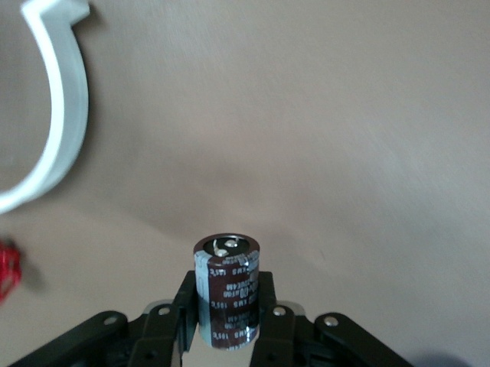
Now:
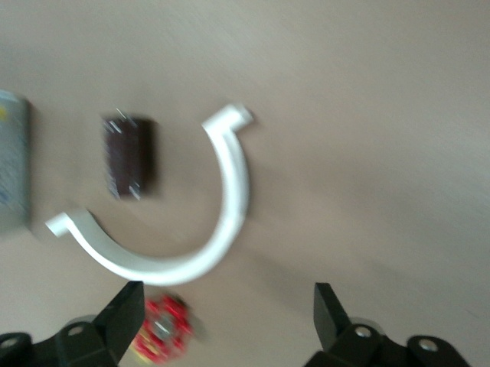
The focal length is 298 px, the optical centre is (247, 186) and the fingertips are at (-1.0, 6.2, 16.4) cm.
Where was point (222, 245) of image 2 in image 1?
[50, 169]
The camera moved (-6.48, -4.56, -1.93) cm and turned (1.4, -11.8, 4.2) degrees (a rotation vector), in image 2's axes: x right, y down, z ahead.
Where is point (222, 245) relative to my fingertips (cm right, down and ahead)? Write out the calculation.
Match in image 1: (50, 169)
Lens distortion: small
Without the rotation = (50, 169) rotated by (-1.4, 11.8, -4.2) degrees = (128, 189)
Disparity in x = 128 - 222 = -94 px
Pixels from centre = 128 - 247 = -119 px
Depth = (focal length · move right - pixels from centre · move ahead) / disparity = (298 · (-6.48) - (-119) · (-1.93)) / (-94) = (-1931.04 - 229.67) / (-94) = -2160.71 / (-94) = 23.0 cm
Right of the camera = (x - centre x) · depth / focal length = (222 - 247) · 23.0 / 298 = -1.9 cm
Down from the camera = (y - centre y) · depth / focal length = (245 - 186) · 23.0 / 298 = 4.6 cm
Offset = (right, down, depth) - fingertips = (-1.9, 4.6, 23.0) - (-1.0, 6.2, 16.4) = (-0.9, -1.6, 6.6) cm
If I closed now, would that point be between the fingertips? no
